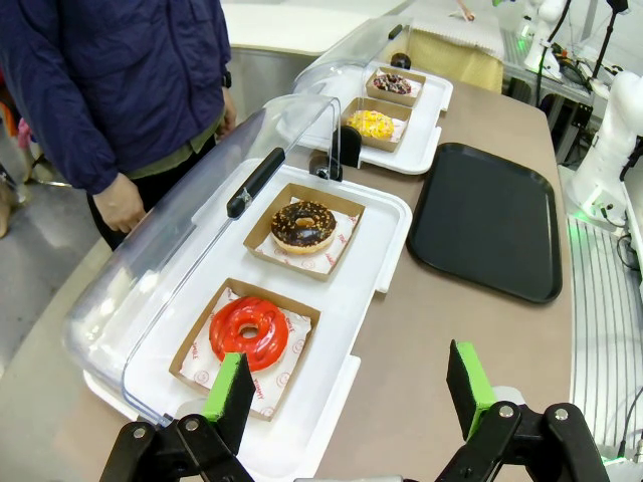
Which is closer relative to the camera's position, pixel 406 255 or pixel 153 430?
pixel 153 430

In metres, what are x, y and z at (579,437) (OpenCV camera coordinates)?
(0.074, 0.055, 0.075)

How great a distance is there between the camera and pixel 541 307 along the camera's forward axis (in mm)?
474

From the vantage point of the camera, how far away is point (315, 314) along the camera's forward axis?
426mm

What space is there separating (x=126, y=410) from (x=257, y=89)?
1.90 metres

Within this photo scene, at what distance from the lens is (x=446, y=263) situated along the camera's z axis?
0.52 metres

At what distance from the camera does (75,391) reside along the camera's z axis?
45.65 inches

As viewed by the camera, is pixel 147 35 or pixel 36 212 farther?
pixel 36 212

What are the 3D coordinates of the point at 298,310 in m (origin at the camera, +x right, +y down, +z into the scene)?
(-0.027, 0.078, 0.435)

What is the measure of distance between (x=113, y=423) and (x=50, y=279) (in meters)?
1.59

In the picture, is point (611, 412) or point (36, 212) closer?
point (611, 412)

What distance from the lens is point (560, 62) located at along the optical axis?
54.66 inches

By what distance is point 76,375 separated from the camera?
1204 millimetres

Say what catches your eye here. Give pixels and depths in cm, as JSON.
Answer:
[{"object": "donut", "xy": [301, 226], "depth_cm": 51.4}, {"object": "black tray", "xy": [486, 232], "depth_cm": 56.4}]

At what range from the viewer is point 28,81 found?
36.8 cm

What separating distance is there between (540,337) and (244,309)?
40.4 centimetres

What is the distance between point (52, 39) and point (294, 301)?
0.54 meters

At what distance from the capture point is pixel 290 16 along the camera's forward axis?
1.32m
